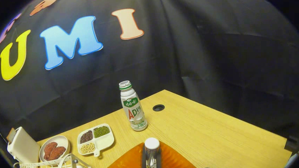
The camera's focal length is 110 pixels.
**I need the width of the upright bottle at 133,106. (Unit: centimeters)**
Something like 5.4 cm.

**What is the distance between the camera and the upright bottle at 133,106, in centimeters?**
Somewhere near 33.1 cm.

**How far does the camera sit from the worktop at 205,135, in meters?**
0.297 m or so.

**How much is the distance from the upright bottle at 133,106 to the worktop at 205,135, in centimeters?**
23.7 cm or so.

